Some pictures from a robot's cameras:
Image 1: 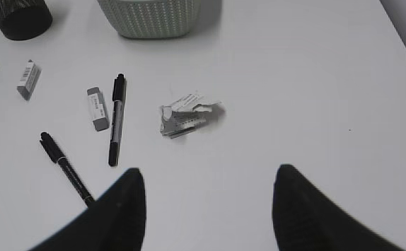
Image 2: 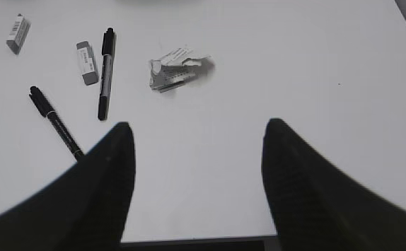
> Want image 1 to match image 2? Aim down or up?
down
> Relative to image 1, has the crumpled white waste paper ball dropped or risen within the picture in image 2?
risen
